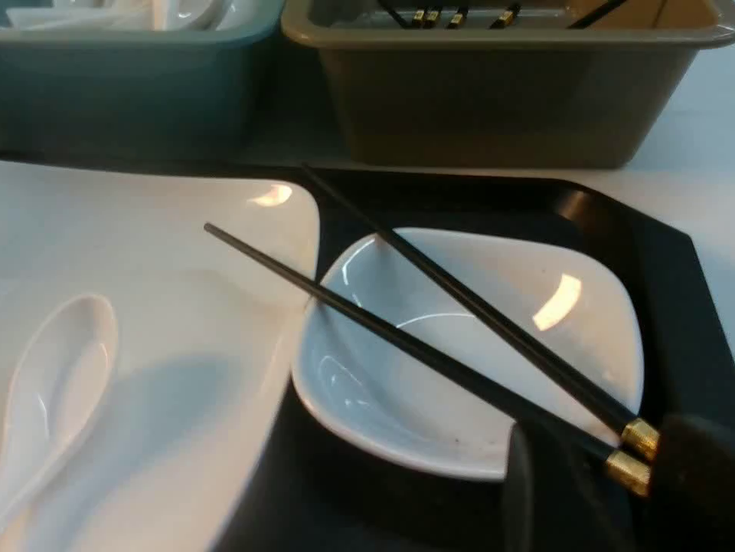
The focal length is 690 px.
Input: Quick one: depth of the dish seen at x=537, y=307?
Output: ~29.7 centimeters
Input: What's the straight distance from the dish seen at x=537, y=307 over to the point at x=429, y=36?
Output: ~13.9 centimeters
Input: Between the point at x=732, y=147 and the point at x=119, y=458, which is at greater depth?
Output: the point at x=732, y=147
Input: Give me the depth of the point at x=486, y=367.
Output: ~28.6 centimeters
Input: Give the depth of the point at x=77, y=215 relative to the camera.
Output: ~36.9 centimeters
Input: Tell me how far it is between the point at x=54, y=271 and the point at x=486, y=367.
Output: ~21.2 centimeters
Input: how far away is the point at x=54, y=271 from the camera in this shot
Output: ~33.8 centimeters
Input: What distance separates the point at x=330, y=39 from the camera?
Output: ~33.6 centimeters
